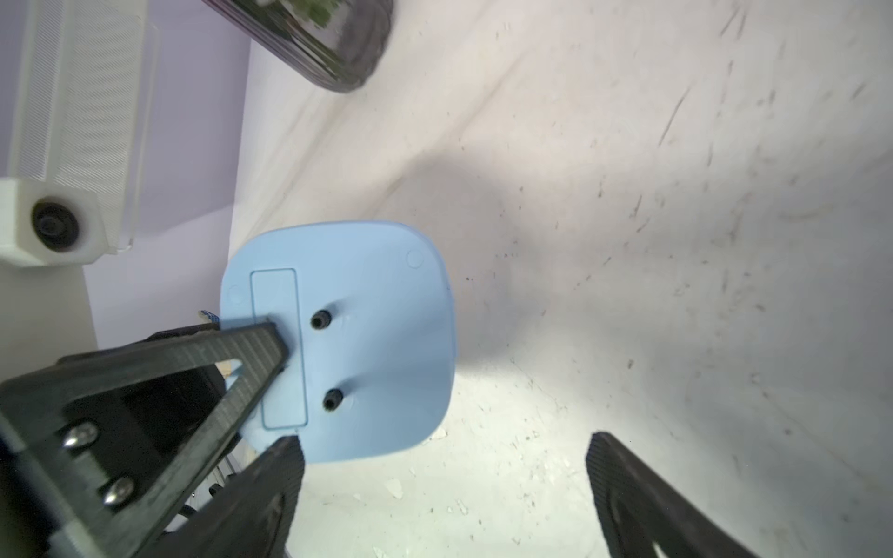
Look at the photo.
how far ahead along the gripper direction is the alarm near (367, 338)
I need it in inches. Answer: 1.3 in
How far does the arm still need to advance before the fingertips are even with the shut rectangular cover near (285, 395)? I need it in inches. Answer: 0.9 in
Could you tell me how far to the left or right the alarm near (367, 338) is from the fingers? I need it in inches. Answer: left: 1.1 in
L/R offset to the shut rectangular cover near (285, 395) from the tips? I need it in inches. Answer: left: 2.4 in
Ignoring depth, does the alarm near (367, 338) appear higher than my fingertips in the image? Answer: yes
